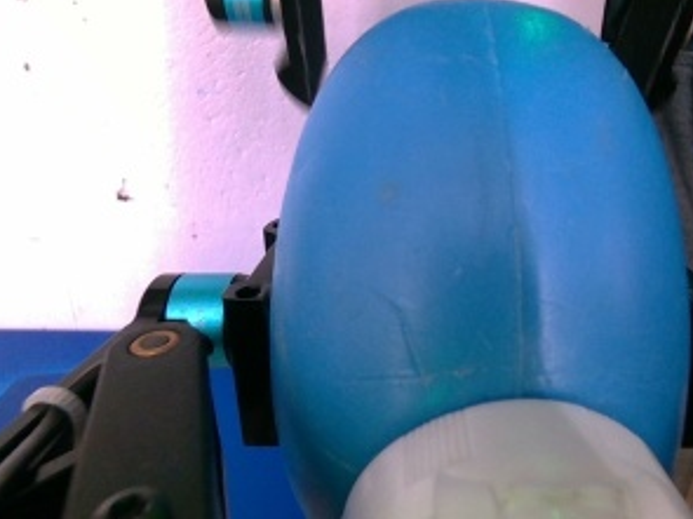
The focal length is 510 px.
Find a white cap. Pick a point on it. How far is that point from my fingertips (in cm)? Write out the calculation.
Where the fingertips would meet: pixel (454, 271), depth ≈ 11.4 cm
White cap: pixel (529, 459), depth ≈ 5.1 cm
Forward = object depth - fingertip depth = 5.1 - 11.4 = -6.3 cm
Right of the fingertips ≈ 0.2 cm
Down from the fingertips ≈ 1.5 cm
Distance = √(forward² + right² + down²) = √((-6.3)² + 0.2² + 1.5²) = 6.5 cm
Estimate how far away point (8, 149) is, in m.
0.267
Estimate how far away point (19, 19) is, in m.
0.246
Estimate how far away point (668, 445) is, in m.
0.067
